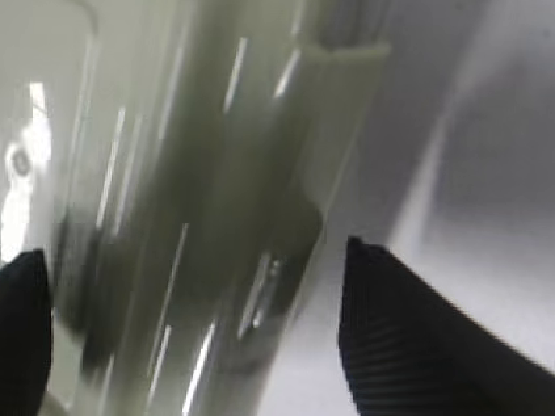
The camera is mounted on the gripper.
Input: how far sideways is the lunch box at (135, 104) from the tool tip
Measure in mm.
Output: left: 10 millimeters
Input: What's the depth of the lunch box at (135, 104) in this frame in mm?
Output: 109 millimeters
